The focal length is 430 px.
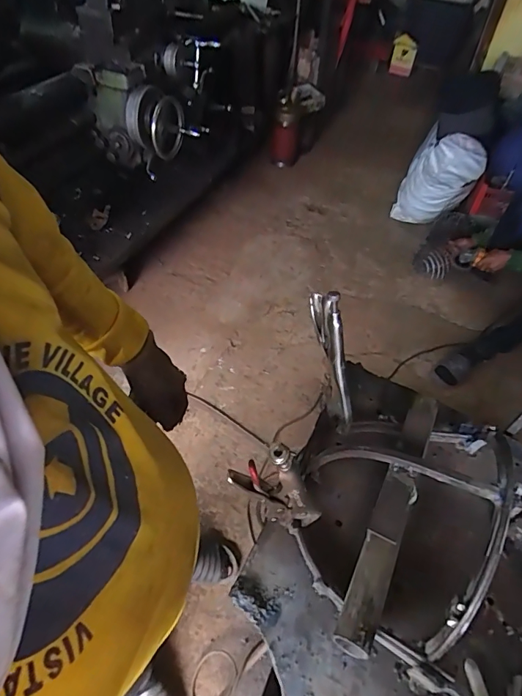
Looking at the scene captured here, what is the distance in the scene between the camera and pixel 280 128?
8.412 feet

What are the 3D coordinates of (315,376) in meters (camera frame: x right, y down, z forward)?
(0.213, 0.110, 1.684)

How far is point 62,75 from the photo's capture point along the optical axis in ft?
4.663

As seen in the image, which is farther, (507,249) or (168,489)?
(507,249)

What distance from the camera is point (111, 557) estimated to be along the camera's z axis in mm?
270

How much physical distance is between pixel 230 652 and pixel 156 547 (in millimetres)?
975

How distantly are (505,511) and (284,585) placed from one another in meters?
0.214

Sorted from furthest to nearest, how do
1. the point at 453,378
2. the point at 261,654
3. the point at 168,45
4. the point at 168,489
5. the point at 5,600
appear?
the point at 453,378, the point at 168,45, the point at 261,654, the point at 168,489, the point at 5,600

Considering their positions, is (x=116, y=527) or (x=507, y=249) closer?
(x=116, y=527)

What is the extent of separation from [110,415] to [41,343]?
3.31 inches

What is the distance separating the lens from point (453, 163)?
224.4 centimetres

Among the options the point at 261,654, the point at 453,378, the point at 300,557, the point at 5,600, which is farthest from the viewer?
the point at 453,378

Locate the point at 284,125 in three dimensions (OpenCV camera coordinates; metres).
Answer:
(0.134, -1.288, 2.498)

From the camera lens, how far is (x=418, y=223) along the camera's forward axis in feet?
7.843

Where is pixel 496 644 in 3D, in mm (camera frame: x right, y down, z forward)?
(224, 281, 410)

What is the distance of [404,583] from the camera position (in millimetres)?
421

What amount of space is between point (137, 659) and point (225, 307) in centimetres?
167.6

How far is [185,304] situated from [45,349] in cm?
173.0

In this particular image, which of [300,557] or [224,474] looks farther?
[224,474]

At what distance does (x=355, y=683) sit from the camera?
1.242 ft

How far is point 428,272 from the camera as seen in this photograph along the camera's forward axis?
204.0cm

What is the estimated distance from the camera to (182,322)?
188.1cm

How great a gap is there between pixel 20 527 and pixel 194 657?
1.135m
